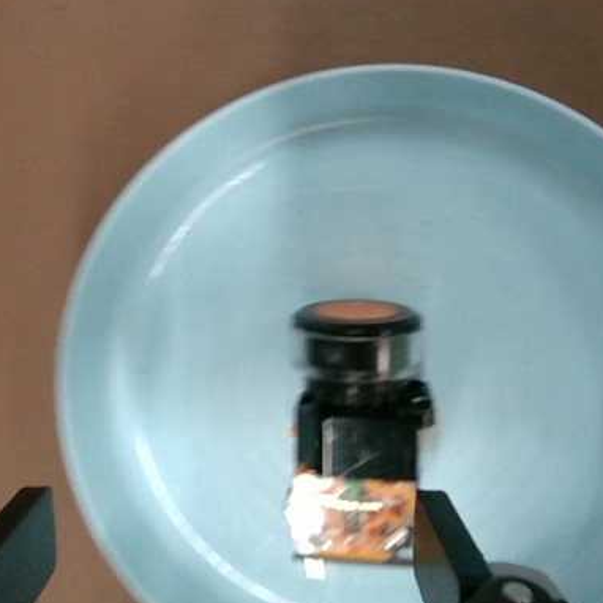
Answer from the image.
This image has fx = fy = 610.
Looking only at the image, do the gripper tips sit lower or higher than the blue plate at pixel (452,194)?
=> Lower.
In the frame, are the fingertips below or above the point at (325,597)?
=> Above.
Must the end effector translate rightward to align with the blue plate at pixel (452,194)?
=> Yes.
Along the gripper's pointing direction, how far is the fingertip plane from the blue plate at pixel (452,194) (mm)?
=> Approx. 12 mm.
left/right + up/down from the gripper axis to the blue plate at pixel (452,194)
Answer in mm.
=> 60 mm right, 88 mm up.
